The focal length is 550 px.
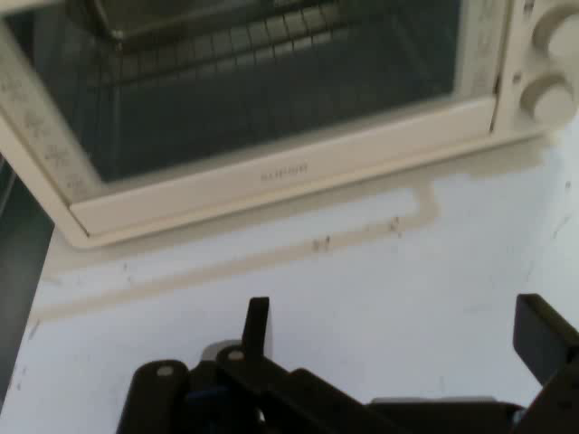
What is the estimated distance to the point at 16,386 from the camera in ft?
1.57

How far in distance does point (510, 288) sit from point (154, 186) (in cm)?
32.6

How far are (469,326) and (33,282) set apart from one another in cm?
41.7

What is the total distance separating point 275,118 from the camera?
632mm

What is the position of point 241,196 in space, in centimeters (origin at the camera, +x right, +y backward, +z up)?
(-4.9, -54.4, 2.0)

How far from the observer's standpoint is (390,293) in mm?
472

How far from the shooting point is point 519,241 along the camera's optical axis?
48.3 cm

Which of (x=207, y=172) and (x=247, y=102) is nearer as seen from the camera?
(x=207, y=172)

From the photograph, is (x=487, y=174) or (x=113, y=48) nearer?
(x=487, y=174)

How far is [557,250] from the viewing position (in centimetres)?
47.1

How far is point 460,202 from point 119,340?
339mm

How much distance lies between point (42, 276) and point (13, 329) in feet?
0.20

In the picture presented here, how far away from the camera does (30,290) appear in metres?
0.55

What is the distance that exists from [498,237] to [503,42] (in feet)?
0.55

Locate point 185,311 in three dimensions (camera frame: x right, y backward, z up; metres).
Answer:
(-0.096, -0.499, -0.087)

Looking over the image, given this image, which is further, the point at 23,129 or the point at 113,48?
the point at 113,48

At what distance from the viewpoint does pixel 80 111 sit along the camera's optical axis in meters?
0.59

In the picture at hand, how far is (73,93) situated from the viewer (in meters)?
0.59

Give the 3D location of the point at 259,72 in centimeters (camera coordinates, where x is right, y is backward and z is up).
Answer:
(-3.9, -68.3, 17.9)

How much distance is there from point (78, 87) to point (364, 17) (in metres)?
0.36

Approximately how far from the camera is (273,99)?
2.137 ft
